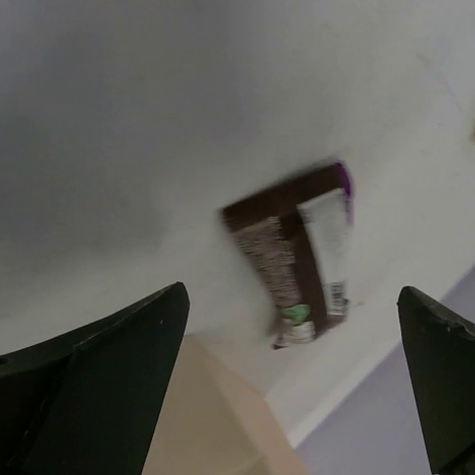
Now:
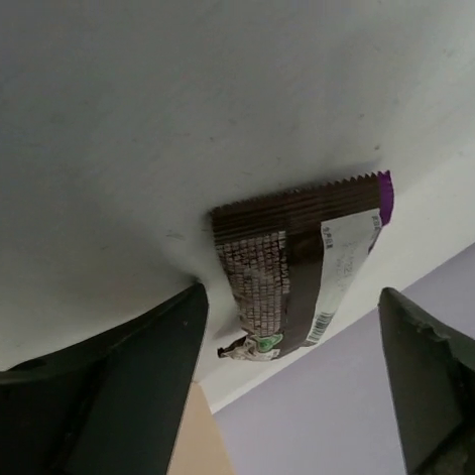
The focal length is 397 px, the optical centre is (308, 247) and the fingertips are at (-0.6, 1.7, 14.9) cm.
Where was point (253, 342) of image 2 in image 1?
[289, 320]
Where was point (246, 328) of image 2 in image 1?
[276, 303]
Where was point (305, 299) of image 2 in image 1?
[306, 266]
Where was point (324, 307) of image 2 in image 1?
[331, 276]
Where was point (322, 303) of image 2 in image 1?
[327, 272]
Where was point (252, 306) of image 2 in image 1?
[270, 279]
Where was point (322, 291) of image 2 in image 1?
[321, 261]
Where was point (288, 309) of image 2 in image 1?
[299, 278]
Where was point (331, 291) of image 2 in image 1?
[330, 260]
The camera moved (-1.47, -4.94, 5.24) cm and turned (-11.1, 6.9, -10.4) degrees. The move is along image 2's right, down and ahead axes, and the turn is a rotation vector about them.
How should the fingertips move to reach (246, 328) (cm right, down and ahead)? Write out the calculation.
Same point in image 1: (276, 303)
Lens distortion: small
Corrected for the turn = (276, 303) rotated by (11.1, -6.9, 10.4) degrees = (225, 215)
Shift in y = 215 - 328 = -113 px
Pixels from centre = 215 - 247 = -32 px
Depth = (focal length × move down - pixels from centre × move ahead) / shift = (397 × (-4.94) - (-32) × 5.24) / (-113) = (-1961.18 - (-167.68)) / (-113) = -1793.5 / (-113) = 15.9 cm
Right of the camera = (x - centre x) × depth / focal length = (246 - 308) × 15.9 / 397 = -2.5 cm
Down from the camera = (y - centre y) × depth / focal length = (328 - 247) × 15.9 / 397 = 3.2 cm
From the fingertips = (right, down, depth) - fingertips = (-2.5, 3.2, 15.9) - (-0.6, 1.7, 14.9) = (-1.9, 1.5, 1.0) cm
Between the fingers? maybe
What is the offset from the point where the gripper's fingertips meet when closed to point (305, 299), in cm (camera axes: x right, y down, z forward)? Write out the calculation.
Same point in image 1: (306, 266)
Lens distortion: small
Corrected for the turn = (306, 266) rotated by (11.1, -6.9, 10.4) degrees = (261, 184)
Shift in y = 184 - 299 = -115 px
Pixels from centre = 184 - 247 = -63 px
Depth = (focal length × move down - pixels from centre × move ahead) / shift = (397 × (-4.94) - (-63) × 5.24) / (-115) = (-1961.18 - (-330.12)) / (-115) = -1631.06 / (-115) = 14.2 cm
Right of the camera = (x - centre x) × depth / focal length = (305 - 308) × 14.2 / 397 = -0.1 cm
Down from the camera = (y - centre y) × depth / focal length = (299 - 247) × 14.2 / 397 = 1.9 cm
From the fingertips = (right, down, depth) - fingertips = (-0.1, 1.9, 14.2) - (-0.6, 1.7, 14.9) = (0.5, 0.2, -0.7) cm
Between the fingers? yes
